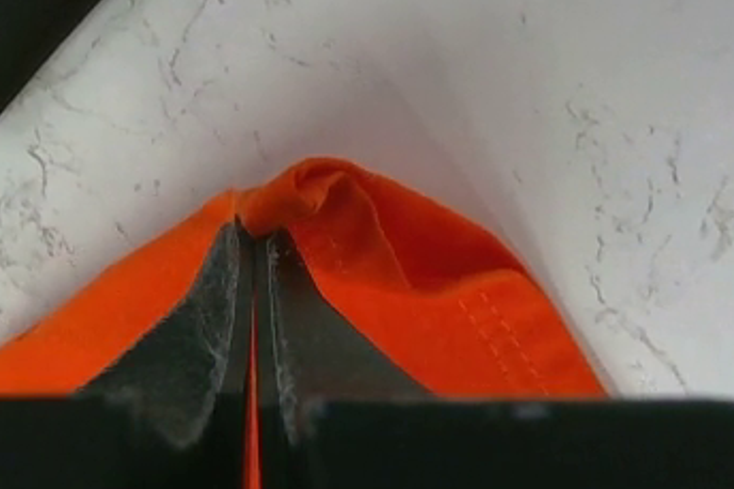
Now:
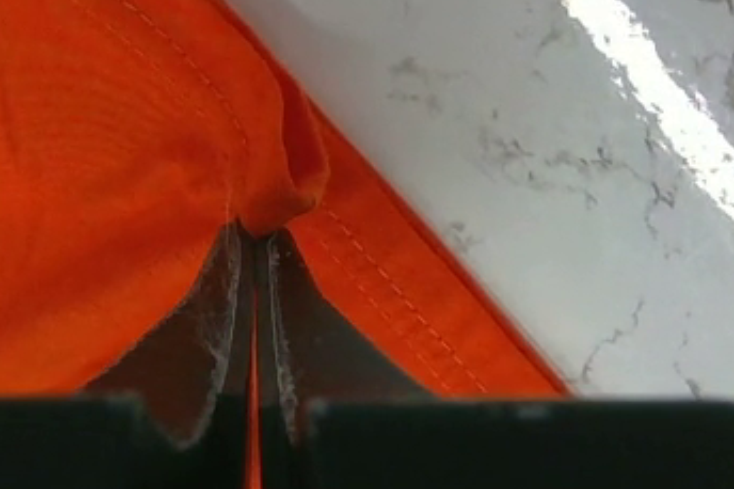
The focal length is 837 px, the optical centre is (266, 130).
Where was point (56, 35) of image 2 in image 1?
out of view
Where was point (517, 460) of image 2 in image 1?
on the gripper
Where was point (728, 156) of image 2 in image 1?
out of view
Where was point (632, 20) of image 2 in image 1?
out of view
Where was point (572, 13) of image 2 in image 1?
out of view
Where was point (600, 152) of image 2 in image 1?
out of view
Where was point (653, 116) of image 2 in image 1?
out of view
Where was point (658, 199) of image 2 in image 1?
out of view
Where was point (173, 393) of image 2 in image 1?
on the gripper
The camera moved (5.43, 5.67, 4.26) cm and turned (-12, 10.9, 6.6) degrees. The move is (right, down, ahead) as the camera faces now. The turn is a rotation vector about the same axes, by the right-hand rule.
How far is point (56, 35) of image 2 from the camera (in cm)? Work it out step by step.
Same point in image 1: out of view, so can't triangulate
Estimated depth ≈ 16.6 cm
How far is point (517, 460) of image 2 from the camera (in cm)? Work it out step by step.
Same point in image 1: it moves with the camera, so can't triangulate
Estimated depth ≈ 3.3 cm
